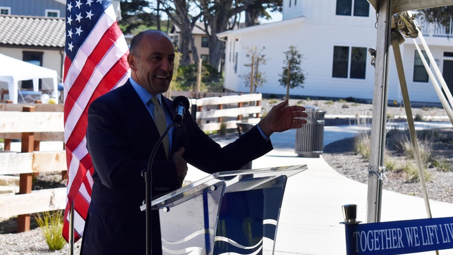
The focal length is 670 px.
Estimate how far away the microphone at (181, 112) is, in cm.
295.3
